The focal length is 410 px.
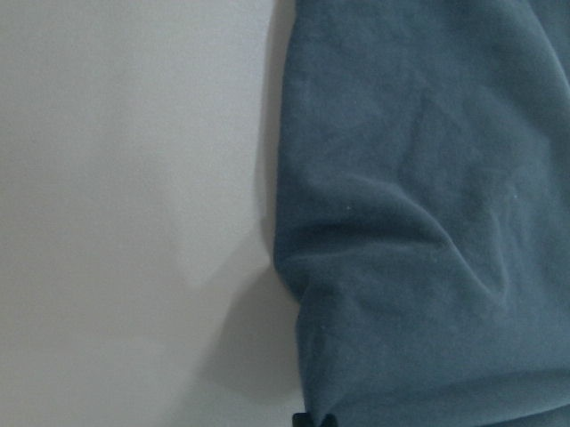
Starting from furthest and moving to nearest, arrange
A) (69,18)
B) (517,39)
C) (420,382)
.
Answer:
(517,39) > (420,382) > (69,18)

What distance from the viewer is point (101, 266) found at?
0.541ft

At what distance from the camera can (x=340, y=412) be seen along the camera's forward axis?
0.17m

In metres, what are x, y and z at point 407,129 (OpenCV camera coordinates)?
(0.061, -0.043, 0.206)

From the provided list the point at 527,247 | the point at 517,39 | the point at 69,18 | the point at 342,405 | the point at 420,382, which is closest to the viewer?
the point at 69,18

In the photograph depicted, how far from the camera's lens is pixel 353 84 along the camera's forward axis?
0.20 metres

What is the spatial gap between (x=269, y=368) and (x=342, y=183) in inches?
3.85

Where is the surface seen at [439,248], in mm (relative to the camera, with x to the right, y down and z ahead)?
(71, 15, 191)

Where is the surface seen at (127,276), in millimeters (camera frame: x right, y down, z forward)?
(-65, 25, 170)

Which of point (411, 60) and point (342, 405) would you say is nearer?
point (342, 405)

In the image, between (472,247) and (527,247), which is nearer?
(472,247)

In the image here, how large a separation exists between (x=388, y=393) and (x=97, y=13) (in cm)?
19.7

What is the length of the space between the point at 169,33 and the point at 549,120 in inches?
8.41

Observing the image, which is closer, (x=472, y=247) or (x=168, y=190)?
(x=168, y=190)

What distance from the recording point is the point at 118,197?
0.17 metres

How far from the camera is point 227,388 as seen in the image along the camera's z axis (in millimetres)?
196

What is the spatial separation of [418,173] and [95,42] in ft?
0.50

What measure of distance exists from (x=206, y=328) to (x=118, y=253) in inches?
2.07

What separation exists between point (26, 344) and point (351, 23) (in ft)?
0.63

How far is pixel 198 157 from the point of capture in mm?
177

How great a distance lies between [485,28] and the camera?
0.22 meters

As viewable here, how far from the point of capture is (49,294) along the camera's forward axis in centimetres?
15.8

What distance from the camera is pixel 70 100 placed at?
154mm
